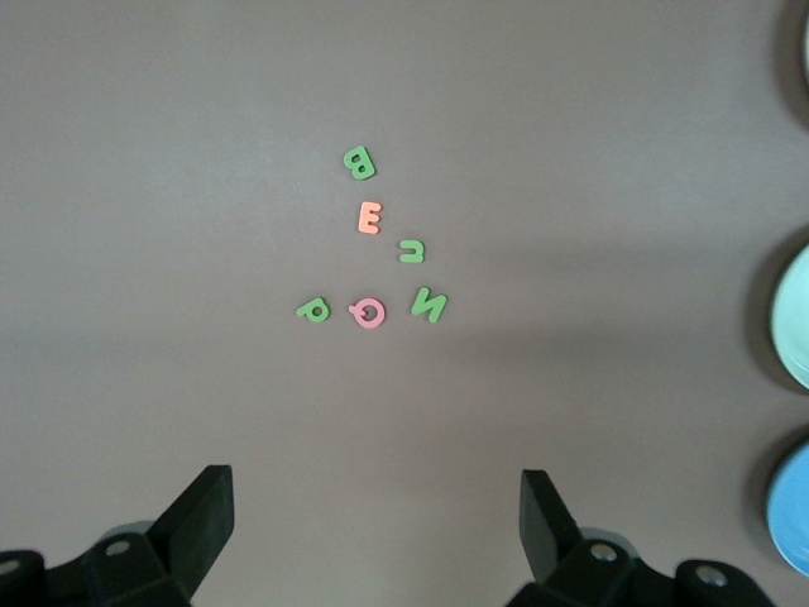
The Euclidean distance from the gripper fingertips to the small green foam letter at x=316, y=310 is 38.8 centimeters.
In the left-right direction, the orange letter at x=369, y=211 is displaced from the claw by 3.1 centimeters left.
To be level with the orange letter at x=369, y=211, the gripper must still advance 35.8 centimeters.
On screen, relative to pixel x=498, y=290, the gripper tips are lower.
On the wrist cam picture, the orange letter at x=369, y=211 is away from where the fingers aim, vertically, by 13.2 centimeters up.
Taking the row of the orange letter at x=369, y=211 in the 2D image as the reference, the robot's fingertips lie below it.
